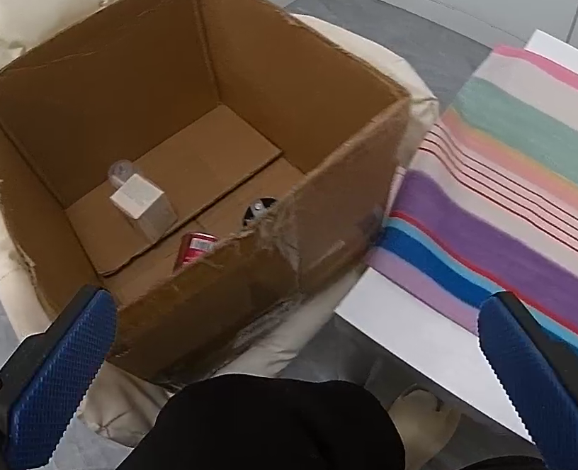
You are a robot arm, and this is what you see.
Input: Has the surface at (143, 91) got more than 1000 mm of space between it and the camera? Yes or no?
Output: no
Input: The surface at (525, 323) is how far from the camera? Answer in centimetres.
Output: 9.1
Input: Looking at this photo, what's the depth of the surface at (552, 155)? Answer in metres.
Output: 0.442
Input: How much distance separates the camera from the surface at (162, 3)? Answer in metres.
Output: 0.406
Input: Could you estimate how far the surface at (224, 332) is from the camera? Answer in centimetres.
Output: 33.0
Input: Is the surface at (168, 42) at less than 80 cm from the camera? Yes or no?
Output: yes
